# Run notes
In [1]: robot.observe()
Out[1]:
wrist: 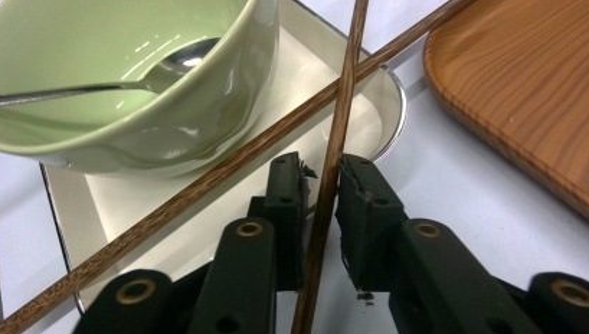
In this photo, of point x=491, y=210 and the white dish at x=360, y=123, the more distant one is the white dish at x=360, y=123.
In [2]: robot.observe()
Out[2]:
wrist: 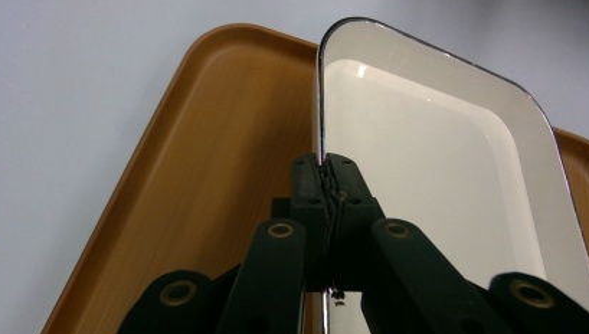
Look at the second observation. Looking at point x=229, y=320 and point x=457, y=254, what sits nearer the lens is point x=229, y=320.
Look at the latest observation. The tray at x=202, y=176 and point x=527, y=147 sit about 18.1 cm from each other.
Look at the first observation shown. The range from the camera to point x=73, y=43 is 14.6 cm.
